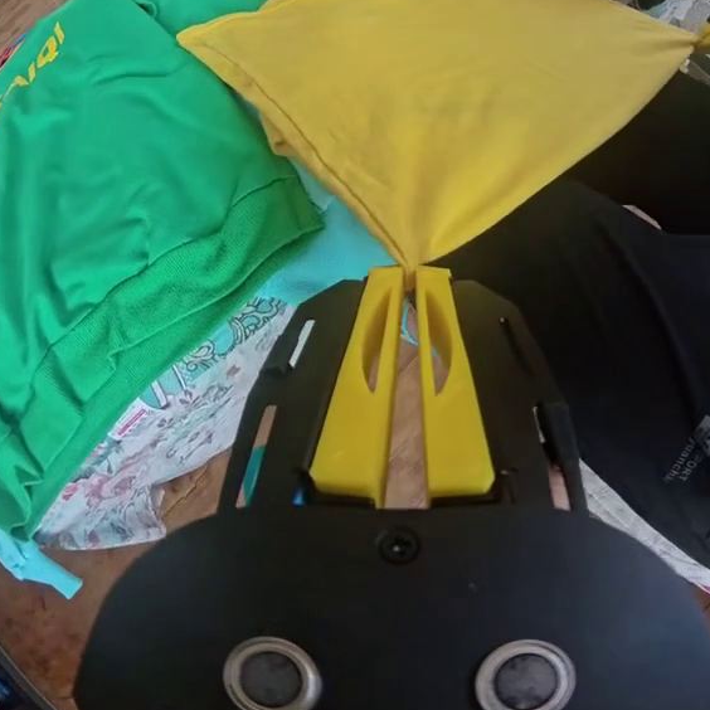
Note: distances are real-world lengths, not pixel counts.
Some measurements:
Judging from the image, how far is point [168, 220] from point [183, 365]? Reply in plain English.

Measured in 3D, the distance from point [168, 220] to point [183, 365] is 11.0 centimeters.

So how far is point [188, 353] from point [135, 408]? Reply in plain English.

Between point [188, 353] and point [135, 408], the distance is 7.8 centimeters.

Which is nearer in depth, point [168, 220] or point [564, 442]? Reply in plain English.

Of point [564, 442] and point [168, 220], the one nearer the lens is point [564, 442].

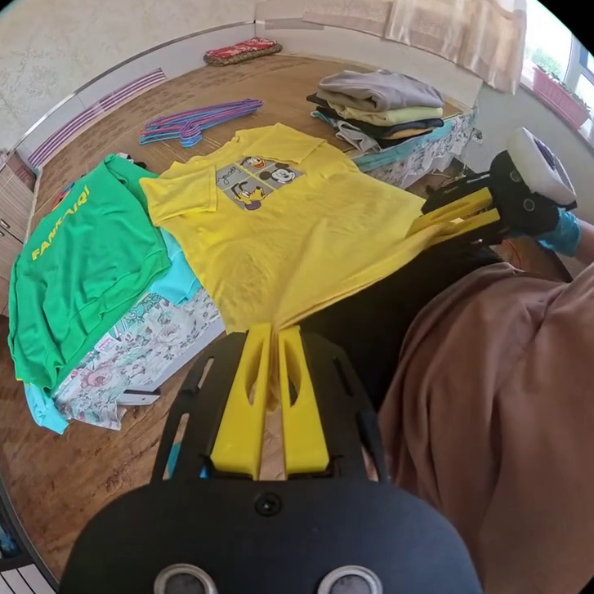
Judging from the image, how far is point [105, 333] from point [227, 390]? Reply in plain English.

Measured in 3D, the distance from point [105, 333] to point [227, 390] is 46.9 centimeters.

So how far is point [401, 151] from point [174, 221]? Reply in plain English.

Between point [401, 151] and point [174, 221], the distance is 71.6 centimeters.

Which is nearer in depth, point [230, 292] or point [227, 390]? Reply in plain English.

Of point [227, 390] and point [230, 292], the one nearer the lens is point [227, 390].

